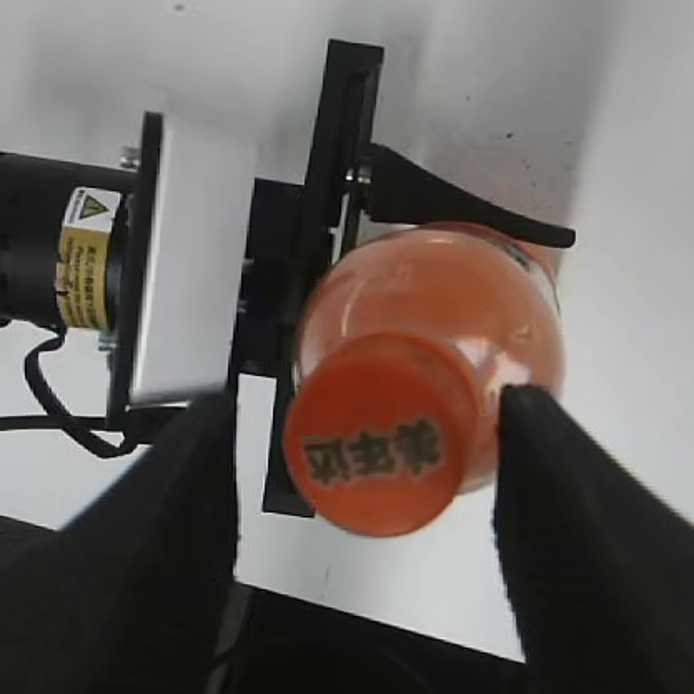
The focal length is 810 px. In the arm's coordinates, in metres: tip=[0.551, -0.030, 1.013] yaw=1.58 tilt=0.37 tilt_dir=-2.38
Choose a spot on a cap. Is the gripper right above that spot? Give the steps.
Cap: pixel (376, 445)
Going straight down, the gripper lands at: (368, 449)
Error right in the image ~ 0.002 m
Error up in the image ~ 0.001 m
Image right, in the arm's axes = (cos(yaw), sin(yaw)) = (cos(1.58), sin(1.58)) = (-0.009, 1.000)
Image up, in the arm's axes = (-sin(yaw), cos(yaw)) = (-1.000, -0.009)
Move = error right * image right + error up * image up = 0.002 * (-0.009, 1.000) + 0.001 * (-1.000, -0.009) = (-0.001, 0.002) m
New position = tip + move = (0.551, -0.030) + (-0.001, 0.002) = (0.550, -0.028) m
Length of the move = sqrt((-0.001)**2 + 0.002**2) = 0.002 m
Lined up (within 0.02 m)? 0.002 < 0.02, so yes
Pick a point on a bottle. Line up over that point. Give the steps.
Bottle: pixel (490, 300)
Going straight down, the gripper lands at: (368, 449)
Error right in the image ~ 0.014 m
Error up in the image ~ 0.016 m
Image right, in the arm's axes = (cos(yaw), sin(yaw)) = (cos(1.58), sin(1.58)) = (-0.009, 1.000)
Image up, in the arm's axes = (-sin(yaw), cos(yaw)) = (-1.000, -0.009)
Move = error right * image right + error up * image up = 0.014 * (-0.009, 1.000) + 0.016 * (-1.000, -0.009) = (-0.016, 0.014) m
New position = tip + move = (0.551, -0.030) + (-0.016, 0.014) = (0.535, -0.016) m
Length of the move = sqrt((-0.016)**2 + 0.014**2) = 0.021 m
Lined up to begin with (within 0.02 m)? 0.021 >= 0.02, so no
